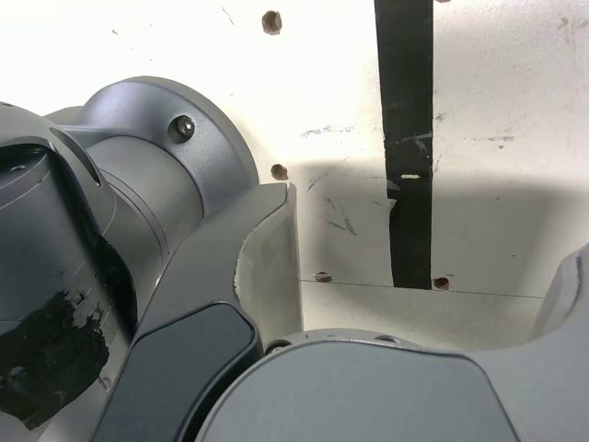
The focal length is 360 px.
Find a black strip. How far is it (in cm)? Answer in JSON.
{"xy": [403, 20], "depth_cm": 13.1}
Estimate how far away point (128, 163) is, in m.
0.153
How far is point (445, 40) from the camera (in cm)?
13.1
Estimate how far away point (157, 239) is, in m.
0.149
